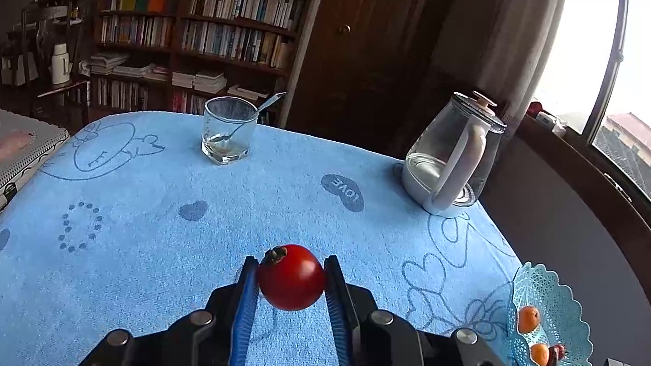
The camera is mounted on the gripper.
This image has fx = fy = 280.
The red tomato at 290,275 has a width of 1.1 inches.
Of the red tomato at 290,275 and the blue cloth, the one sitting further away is the blue cloth.
